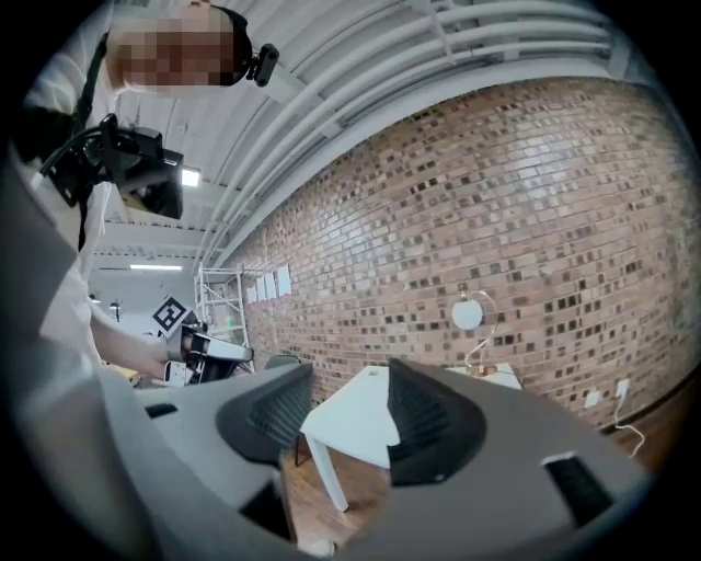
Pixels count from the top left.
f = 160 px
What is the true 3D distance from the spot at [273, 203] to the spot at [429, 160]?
1.721 m
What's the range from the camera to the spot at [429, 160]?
0.823 m
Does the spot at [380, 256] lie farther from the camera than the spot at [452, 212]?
yes
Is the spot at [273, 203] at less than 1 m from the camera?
no
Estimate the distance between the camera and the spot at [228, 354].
0.227 m
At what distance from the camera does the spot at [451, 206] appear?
0.770 m
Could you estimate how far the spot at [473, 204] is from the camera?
0.704 m
